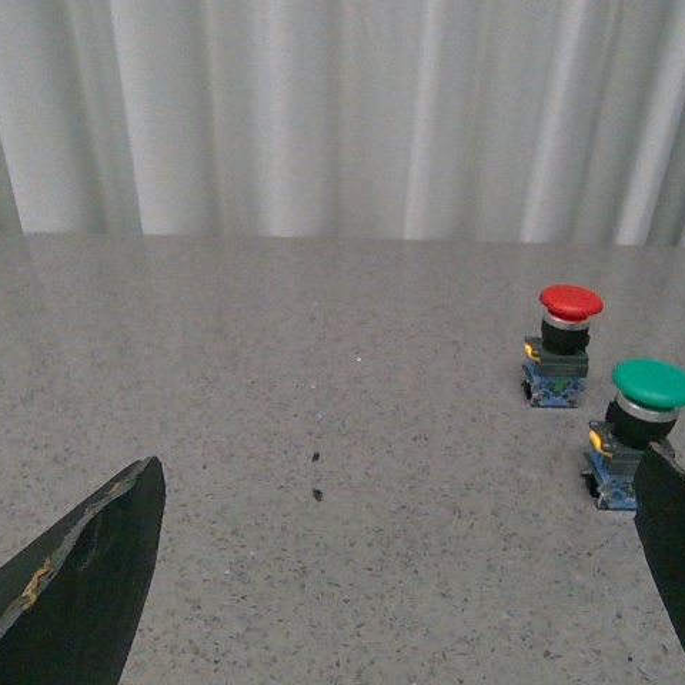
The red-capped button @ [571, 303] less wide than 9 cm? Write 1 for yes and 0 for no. 1
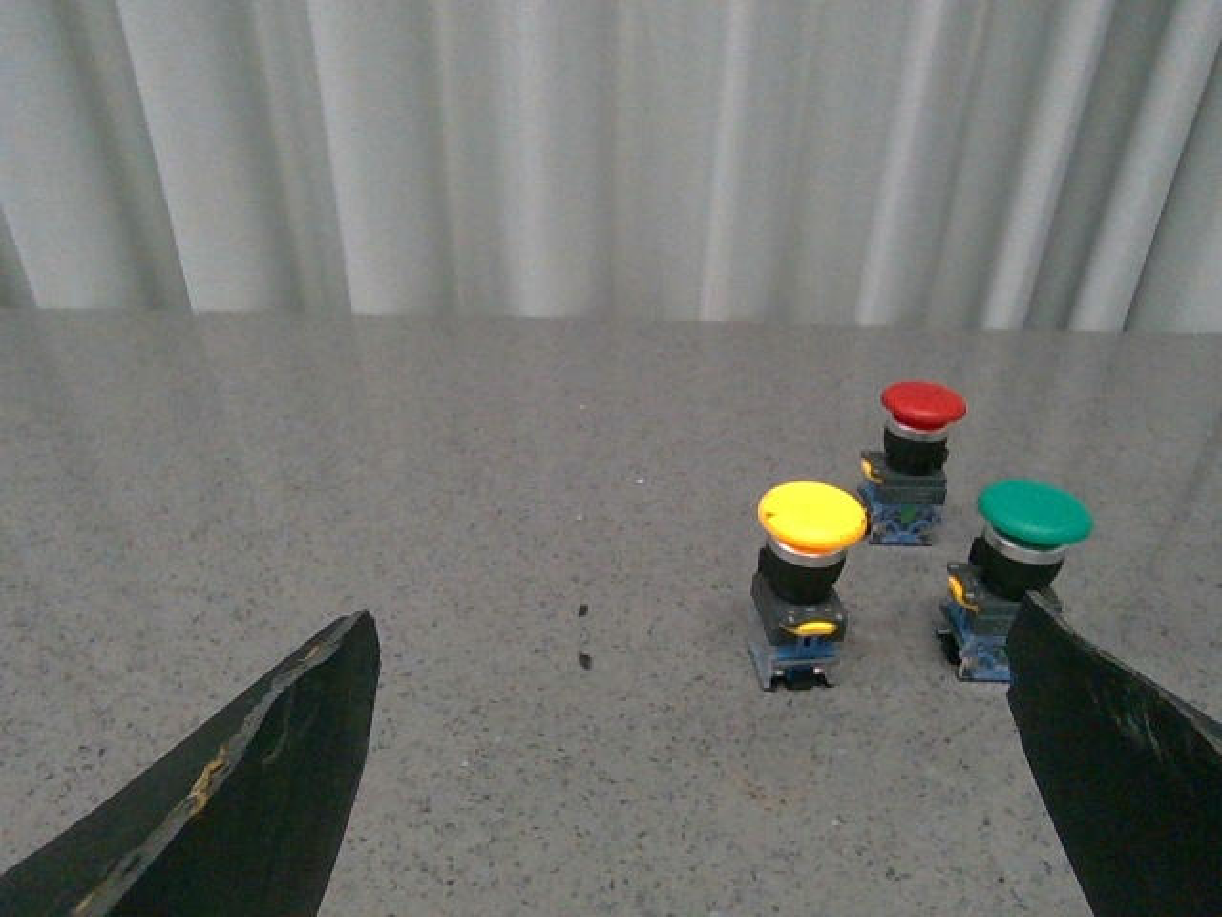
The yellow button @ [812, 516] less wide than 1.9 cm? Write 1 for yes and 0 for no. 0
